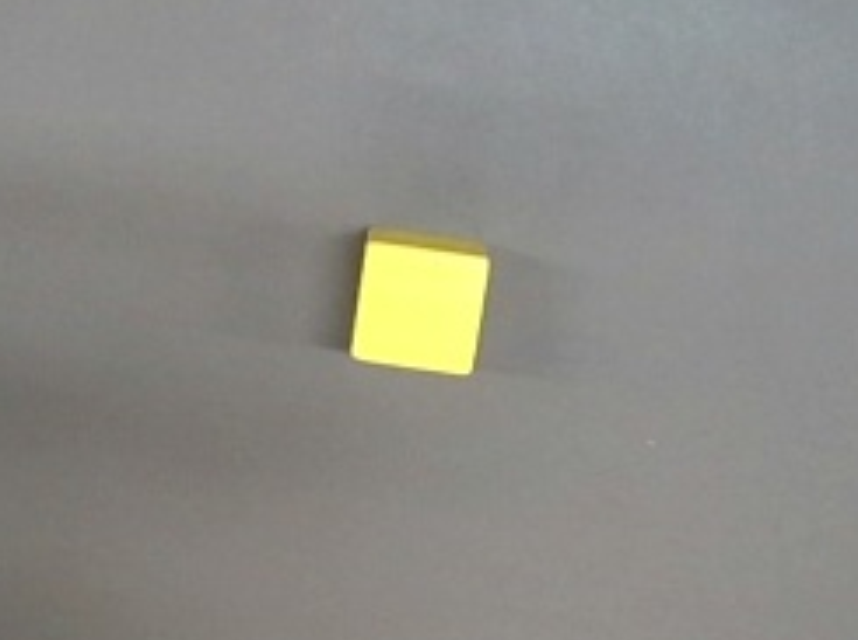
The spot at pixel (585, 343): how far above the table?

0.0 cm

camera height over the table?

57.6 cm

